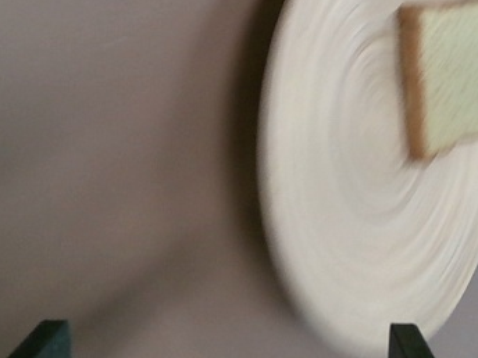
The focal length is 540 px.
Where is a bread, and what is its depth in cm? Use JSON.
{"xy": [466, 49], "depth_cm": 40.1}
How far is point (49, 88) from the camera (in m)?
0.216
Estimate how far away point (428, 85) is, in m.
0.375
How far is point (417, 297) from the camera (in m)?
0.389
